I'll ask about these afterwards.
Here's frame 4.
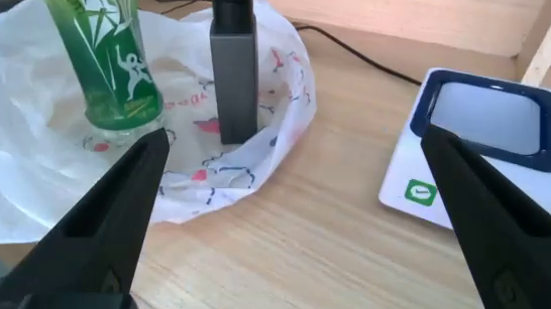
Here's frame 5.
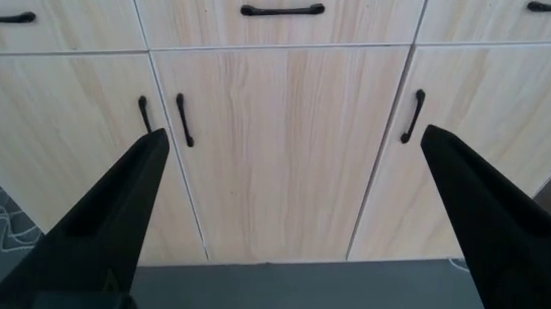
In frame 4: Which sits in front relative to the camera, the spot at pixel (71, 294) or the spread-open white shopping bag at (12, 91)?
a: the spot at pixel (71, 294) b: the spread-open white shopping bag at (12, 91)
a: the spot at pixel (71, 294)
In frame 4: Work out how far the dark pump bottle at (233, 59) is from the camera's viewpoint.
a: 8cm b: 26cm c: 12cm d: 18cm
b: 26cm
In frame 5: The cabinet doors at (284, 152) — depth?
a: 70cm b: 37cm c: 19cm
a: 70cm
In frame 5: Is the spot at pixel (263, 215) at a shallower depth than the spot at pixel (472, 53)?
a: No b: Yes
a: No
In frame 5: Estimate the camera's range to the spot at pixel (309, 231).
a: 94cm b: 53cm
a: 94cm
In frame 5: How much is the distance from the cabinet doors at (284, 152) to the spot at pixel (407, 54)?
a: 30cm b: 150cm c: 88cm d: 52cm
a: 30cm
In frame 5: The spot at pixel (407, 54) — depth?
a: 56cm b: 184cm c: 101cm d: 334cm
a: 56cm
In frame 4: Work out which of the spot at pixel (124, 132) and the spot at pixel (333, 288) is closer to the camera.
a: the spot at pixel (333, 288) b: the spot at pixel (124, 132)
a: the spot at pixel (333, 288)
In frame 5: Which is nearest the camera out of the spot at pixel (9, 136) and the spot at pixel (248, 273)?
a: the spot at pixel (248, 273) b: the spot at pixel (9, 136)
b: the spot at pixel (9, 136)
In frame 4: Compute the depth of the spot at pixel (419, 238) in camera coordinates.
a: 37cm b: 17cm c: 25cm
c: 25cm
